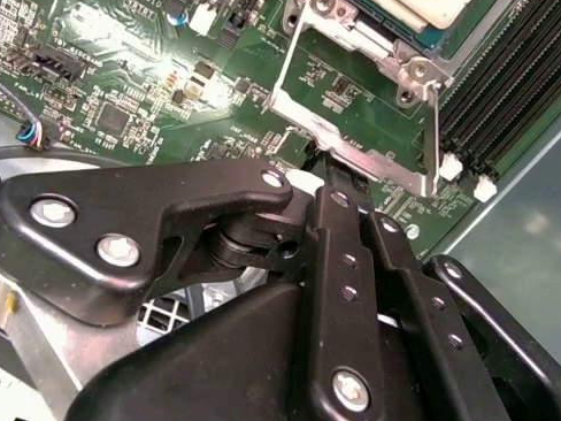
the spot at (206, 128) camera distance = 0.198 metres
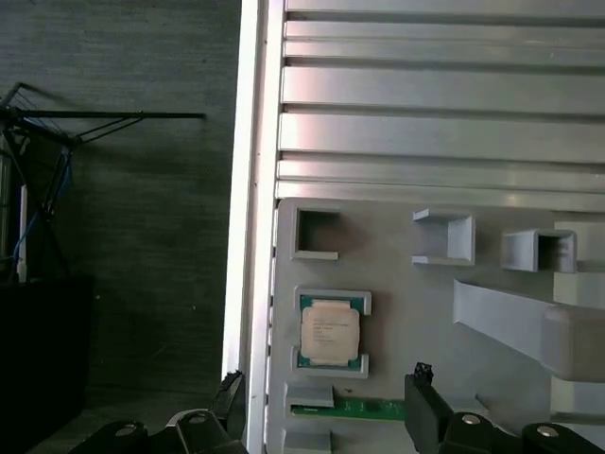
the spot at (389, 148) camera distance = 0.305 metres
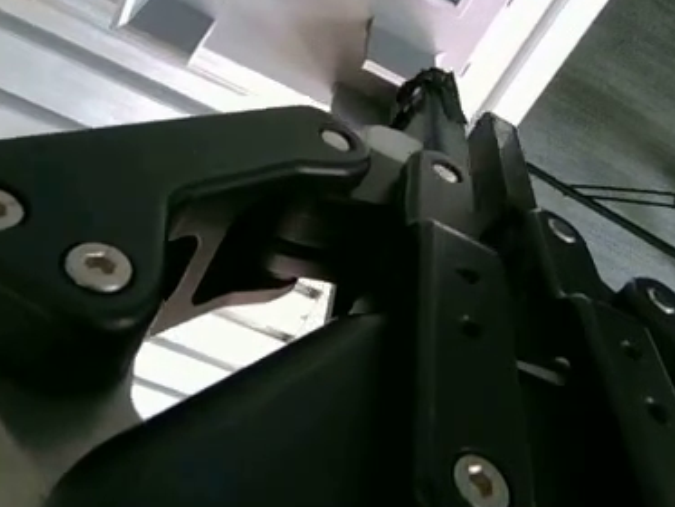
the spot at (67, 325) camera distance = 0.071 metres
